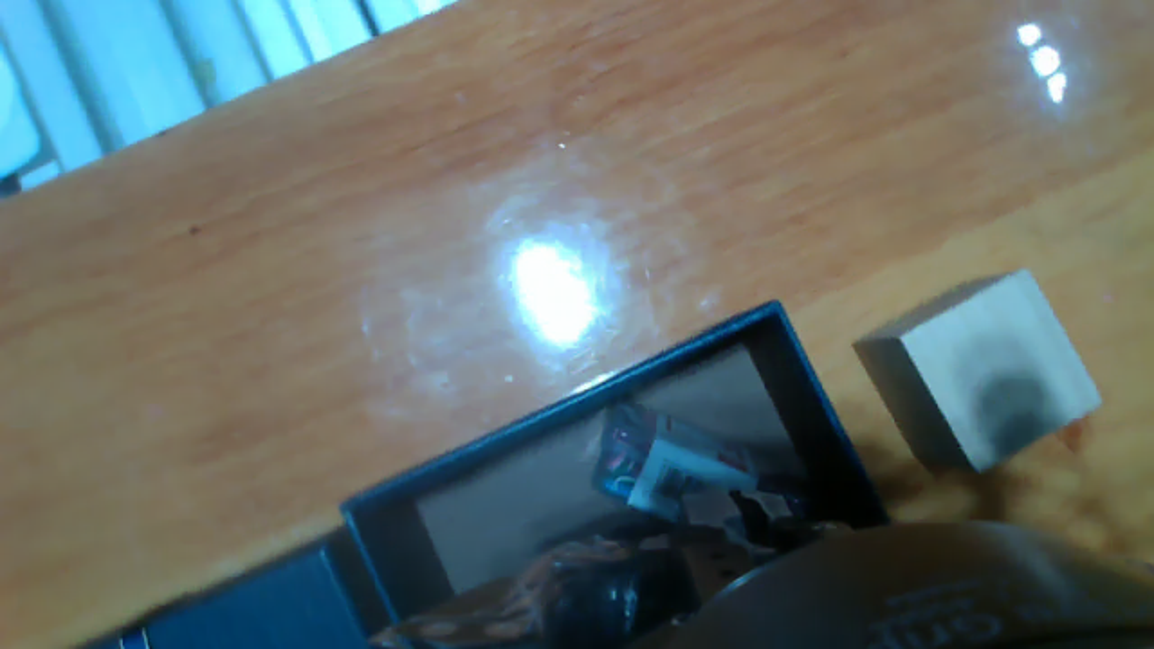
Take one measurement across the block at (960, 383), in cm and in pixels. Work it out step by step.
Actual size ≈ 6.5 cm
Opposite edges: (896, 420), (1061, 328)
Apparent size = √((1061 - 896)² + (420 - 328)²) = 189 px
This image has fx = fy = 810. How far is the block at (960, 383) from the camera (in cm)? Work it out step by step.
Depth = focal length × actual size / apparent size = 810 × 6.5 / 189 = 27.9 cm
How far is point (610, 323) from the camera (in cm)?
31.8
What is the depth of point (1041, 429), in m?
0.265
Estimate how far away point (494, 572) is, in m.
0.312
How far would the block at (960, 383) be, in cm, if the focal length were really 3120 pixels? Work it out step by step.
Depth = focal length × actual size / apparent size = 3120 × 6.5 / 189 = 107.3 cm
